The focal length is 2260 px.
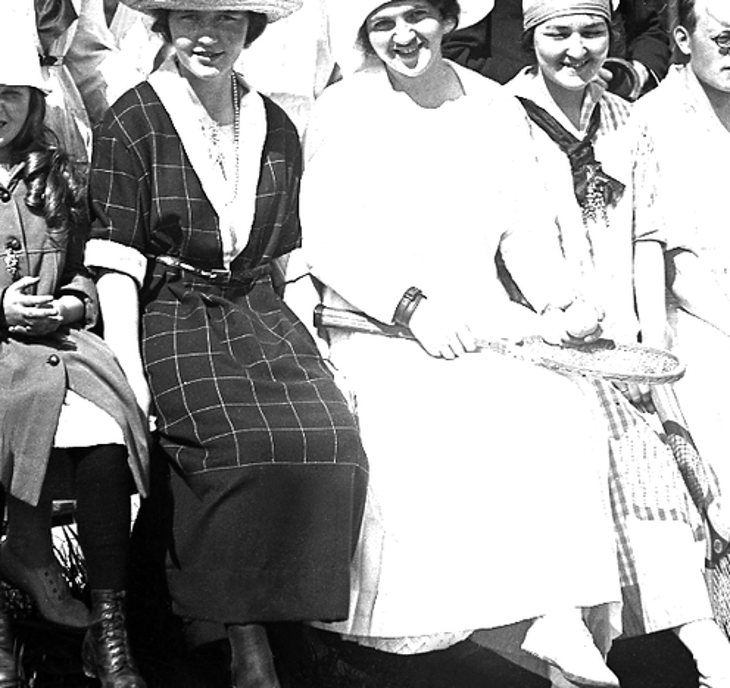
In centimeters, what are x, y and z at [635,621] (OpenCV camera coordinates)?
(61, 62, 512)

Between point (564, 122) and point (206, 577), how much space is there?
1.52 m

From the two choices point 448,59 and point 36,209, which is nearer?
point 36,209

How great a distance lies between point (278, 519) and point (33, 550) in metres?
0.50

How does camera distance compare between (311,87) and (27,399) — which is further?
(311,87)

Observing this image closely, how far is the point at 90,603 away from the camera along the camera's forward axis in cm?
475

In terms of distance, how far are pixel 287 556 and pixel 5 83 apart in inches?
45.0

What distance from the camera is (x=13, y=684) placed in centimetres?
460

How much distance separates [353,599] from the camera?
4.96m

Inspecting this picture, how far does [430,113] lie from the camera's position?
17.3 feet

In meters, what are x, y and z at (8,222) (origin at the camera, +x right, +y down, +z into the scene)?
(-0.74, -0.25, 4.73)

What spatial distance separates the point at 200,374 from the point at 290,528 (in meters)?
0.39

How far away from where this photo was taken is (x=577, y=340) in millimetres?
5191

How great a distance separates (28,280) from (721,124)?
6.56ft

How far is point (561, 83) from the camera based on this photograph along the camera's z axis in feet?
18.0

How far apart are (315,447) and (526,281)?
2.67 ft

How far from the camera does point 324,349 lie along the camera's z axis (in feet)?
17.2

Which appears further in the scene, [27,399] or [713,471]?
[713,471]

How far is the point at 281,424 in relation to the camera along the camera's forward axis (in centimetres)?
477

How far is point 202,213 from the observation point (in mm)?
4964

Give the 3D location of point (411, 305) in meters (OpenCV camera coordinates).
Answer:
(0.10, -0.09, 5.08)
